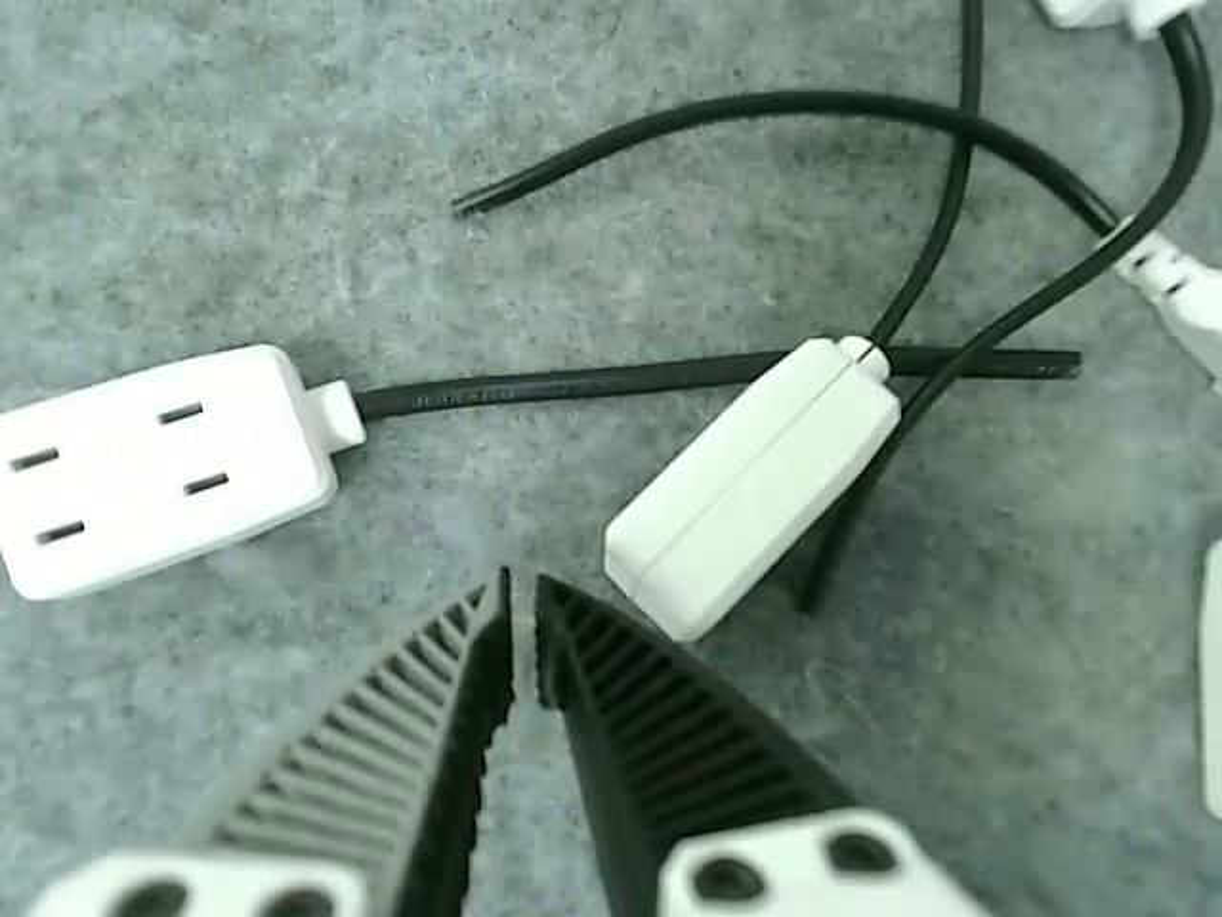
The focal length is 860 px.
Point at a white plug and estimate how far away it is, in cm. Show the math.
Pixel: (149, 469)
Edges: (145, 372), (201, 553)
Span in pixels = √((201 - 145)² + (553 - 372)²) = 189 px
Actual span ≈ 3.0 cm
Distance from the camera = focal length × actual span / span in pixels = 860 × 3.0 / 189 = 13.7 cm
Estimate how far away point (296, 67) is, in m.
0.17
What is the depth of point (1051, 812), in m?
0.15
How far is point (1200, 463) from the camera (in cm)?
15.7
